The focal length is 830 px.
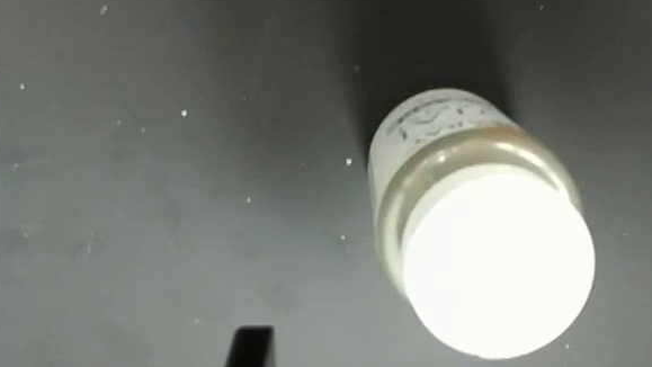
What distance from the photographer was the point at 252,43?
270 millimetres

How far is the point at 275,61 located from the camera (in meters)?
0.271

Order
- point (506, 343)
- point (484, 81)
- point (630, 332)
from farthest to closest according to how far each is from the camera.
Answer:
point (630, 332)
point (484, 81)
point (506, 343)

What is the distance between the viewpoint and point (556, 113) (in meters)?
0.274

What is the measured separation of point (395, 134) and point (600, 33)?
0.276 feet

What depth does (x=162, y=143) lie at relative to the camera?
0.278 metres

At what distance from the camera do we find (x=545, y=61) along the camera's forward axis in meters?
0.270

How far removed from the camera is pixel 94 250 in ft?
0.941

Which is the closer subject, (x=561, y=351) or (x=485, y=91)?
(x=485, y=91)

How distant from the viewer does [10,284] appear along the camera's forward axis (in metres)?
0.290

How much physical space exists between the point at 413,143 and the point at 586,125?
0.312ft

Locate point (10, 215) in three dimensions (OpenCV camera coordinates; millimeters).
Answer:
(-107, 11, 284)

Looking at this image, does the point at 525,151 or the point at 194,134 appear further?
the point at 194,134

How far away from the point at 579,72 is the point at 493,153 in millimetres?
99

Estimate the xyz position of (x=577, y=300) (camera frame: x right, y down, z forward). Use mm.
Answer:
(52, 24, 170)

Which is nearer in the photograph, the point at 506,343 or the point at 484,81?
the point at 506,343

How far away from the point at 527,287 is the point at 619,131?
126 mm

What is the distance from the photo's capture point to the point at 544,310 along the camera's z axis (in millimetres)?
170

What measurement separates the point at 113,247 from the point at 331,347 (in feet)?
0.277

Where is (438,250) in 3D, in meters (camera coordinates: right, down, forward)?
(0.024, 0.014, 0.173)

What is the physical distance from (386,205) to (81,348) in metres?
0.154

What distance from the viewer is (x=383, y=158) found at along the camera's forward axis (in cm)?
23.1

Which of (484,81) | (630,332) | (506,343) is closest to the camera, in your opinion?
(506,343)
